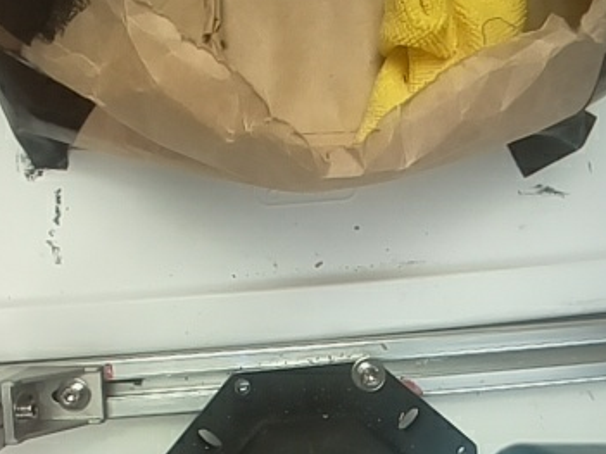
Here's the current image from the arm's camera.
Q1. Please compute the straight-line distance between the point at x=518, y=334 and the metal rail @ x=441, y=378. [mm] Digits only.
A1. 48

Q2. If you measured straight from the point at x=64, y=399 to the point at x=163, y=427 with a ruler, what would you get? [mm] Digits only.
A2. 56

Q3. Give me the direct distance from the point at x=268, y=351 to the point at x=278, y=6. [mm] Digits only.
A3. 176

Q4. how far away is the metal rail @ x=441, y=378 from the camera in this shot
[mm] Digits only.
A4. 302

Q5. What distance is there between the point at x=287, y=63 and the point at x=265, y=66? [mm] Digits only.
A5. 11

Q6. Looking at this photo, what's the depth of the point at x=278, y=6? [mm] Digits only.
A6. 298

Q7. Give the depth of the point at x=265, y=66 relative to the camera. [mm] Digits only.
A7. 294

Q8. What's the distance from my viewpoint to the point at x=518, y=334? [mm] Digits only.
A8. 308

